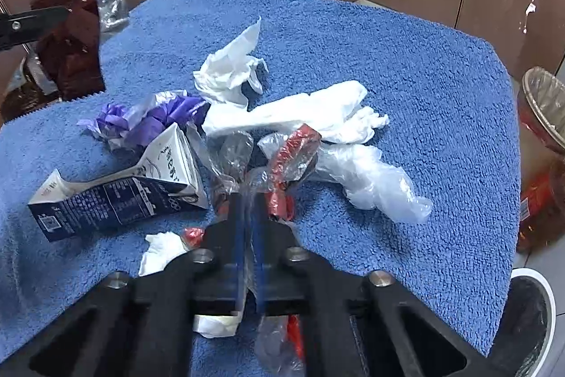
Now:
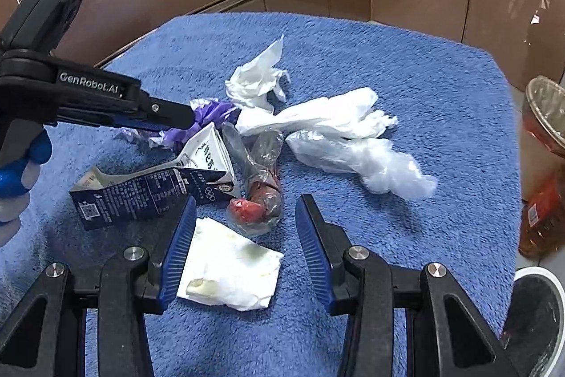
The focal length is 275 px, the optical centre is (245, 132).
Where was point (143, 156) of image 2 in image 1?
[109, 156]
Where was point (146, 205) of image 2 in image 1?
[107, 216]
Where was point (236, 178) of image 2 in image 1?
[202, 185]
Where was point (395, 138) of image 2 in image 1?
[386, 140]
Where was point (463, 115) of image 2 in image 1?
[462, 114]
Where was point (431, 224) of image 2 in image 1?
[421, 244]
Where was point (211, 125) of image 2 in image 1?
[174, 126]
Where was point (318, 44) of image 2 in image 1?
[302, 27]
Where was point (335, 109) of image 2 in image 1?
[316, 110]
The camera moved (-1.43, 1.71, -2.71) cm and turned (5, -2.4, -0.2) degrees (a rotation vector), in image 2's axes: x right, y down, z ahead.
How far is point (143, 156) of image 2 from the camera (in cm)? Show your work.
Same point in image 1: (109, 156)
Lens distortion: too large to triangulate
Depth by eye ≈ 25.9 cm
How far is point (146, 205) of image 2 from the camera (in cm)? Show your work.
Same point in image 1: (107, 216)
Lens distortion: too large to triangulate
Depth by eye ≈ 19.3 cm
